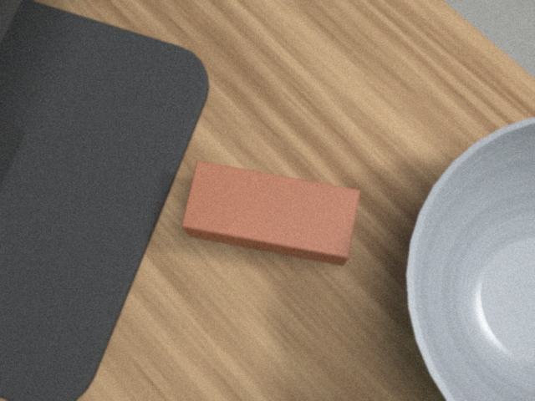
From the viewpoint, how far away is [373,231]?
33.4 centimetres

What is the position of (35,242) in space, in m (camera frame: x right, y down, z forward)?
(-0.129, 0.023, 0.327)

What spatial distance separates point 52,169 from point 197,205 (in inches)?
3.67

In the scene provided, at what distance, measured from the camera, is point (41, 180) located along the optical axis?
336 mm

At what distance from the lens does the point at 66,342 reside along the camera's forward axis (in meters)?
0.313

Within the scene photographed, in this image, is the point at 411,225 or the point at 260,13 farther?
the point at 260,13

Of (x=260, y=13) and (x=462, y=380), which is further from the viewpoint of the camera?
(x=260, y=13)

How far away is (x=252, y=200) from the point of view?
309mm

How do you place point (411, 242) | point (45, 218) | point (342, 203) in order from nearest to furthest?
point (411, 242) → point (342, 203) → point (45, 218)

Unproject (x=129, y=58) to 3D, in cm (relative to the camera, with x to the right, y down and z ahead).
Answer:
(-8.3, -8.5, 35.4)

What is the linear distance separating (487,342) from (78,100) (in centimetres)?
26.7

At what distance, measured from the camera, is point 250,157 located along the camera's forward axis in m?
0.347

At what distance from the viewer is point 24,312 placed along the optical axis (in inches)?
12.51

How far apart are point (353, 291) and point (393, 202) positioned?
2.21 inches

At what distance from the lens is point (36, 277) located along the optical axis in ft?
1.058

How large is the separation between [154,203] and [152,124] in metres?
0.048

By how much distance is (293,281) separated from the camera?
32.8 centimetres

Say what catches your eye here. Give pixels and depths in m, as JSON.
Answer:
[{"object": "block", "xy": [271, 213], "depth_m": 0.307}]
